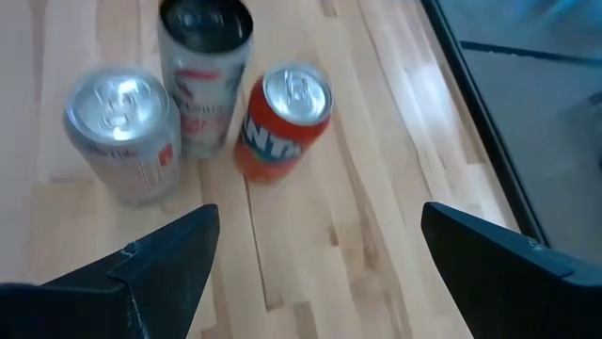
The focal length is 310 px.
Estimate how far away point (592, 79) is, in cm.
242.1
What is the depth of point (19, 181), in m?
0.249
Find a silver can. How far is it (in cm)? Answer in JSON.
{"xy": [122, 132], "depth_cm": 17.2}
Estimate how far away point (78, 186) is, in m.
0.262
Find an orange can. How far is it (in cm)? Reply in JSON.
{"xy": [282, 119], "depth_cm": 21.2}
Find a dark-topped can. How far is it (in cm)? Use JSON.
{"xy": [202, 76], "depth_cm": 18.5}
